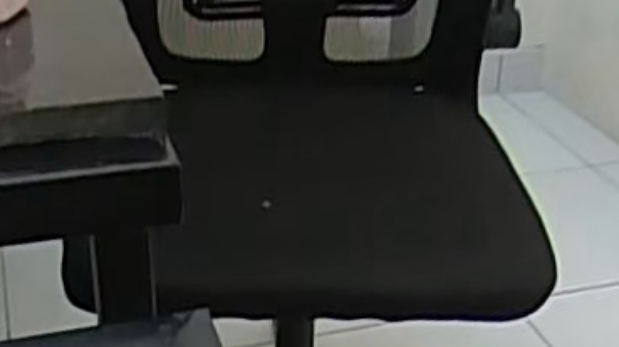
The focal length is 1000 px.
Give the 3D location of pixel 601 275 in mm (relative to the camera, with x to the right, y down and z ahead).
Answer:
(489, 171, 1696)

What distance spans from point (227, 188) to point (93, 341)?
68.2cm

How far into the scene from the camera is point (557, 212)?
1.876m

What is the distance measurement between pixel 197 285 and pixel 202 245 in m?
0.194

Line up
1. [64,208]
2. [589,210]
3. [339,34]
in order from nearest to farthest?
[64,208]
[339,34]
[589,210]

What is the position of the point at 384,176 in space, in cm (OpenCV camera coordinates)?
(8.9, 0.4, 118.3)

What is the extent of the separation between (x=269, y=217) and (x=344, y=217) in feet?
0.306

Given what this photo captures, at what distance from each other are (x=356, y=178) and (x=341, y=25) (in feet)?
0.693

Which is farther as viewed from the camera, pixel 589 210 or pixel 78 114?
pixel 589 210

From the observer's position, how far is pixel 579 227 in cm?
182.2

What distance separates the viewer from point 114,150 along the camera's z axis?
470mm

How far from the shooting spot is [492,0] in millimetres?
1219

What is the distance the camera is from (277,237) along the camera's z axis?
114.9 cm

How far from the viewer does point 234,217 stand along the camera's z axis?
1.114 metres

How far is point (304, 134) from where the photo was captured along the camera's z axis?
3.960 feet

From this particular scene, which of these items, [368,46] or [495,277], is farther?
[368,46]

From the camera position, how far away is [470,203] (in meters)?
1.211

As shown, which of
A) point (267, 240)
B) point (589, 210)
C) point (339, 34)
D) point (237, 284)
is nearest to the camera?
point (237, 284)

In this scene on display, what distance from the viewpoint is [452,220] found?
1.213 metres

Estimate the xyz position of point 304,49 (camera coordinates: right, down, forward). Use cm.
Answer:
(-0.7, -16.1, 129.0)

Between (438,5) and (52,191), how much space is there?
2.898 ft

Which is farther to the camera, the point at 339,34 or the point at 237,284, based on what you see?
the point at 339,34

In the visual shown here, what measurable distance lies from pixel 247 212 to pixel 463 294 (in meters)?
0.291
